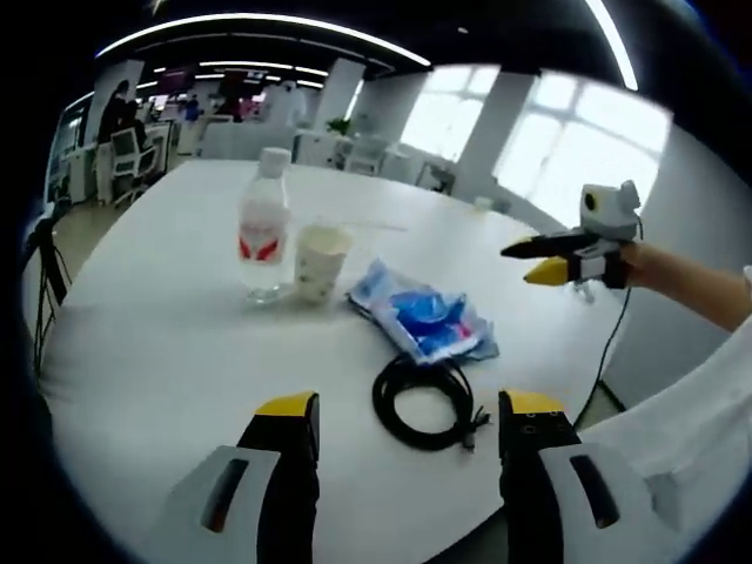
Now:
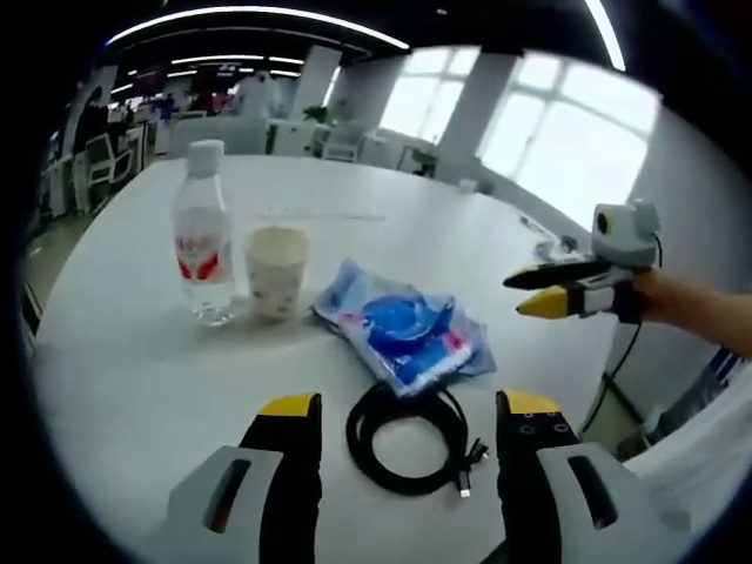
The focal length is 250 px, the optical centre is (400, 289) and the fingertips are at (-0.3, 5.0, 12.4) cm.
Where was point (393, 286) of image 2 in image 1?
[413, 285]
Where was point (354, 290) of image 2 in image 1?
[381, 285]
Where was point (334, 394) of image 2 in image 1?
[363, 363]
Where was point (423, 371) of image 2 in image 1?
[438, 348]
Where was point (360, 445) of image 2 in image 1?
[383, 401]
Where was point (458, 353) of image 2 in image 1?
[467, 340]
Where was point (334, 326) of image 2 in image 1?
[365, 311]
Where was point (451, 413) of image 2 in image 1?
[460, 387]
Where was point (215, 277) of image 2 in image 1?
[272, 260]
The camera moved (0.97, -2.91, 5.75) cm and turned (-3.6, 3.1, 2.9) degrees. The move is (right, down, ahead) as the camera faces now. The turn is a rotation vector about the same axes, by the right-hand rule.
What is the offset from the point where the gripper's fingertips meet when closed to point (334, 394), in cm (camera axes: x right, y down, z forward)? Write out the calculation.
Same point in image 1: (363, 363)
Lens distortion: too large to triangulate
Depth ≈ 20.7 cm
Right of the camera ≈ -6.0 cm
Down from the camera ≈ 9.5 cm
Offset = (right, down, depth) − fingertips = (-6.0, 9.5, 20.7) − (-0.3, 5.0, 12.4) = (-5.7, 4.5, 8.3) cm
Between the fingers? no
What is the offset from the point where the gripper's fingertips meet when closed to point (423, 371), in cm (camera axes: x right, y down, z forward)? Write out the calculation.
Same point in image 1: (438, 348)
Lens distortion: small
Corrected for the turn = (438, 348) rotated by (3.6, -3.1, -2.9) degrees = (426, 330)
Parallax in y = 330 − 371 = -41 px
Pixels from centre = 330 − 289 = 41 px
Depth = (focal length × move down − pixels from centre × move ahead) / parallax = (250 × (-2.91) − 41 × 5.75) / (-41) = (-727.5 − 235.75) / (-41) = -963.25 / (-41) = 23.5 cm
Right of the camera ≈ 2.3 cm
Down from the camera ≈ 8.0 cm
Offset = (right, down, depth) − fingertips = (2.3, 8.0, 23.5) − (-0.3, 5.0, 12.4) = (2.6, 3.0, 11.1) cm
Between the fingers? no
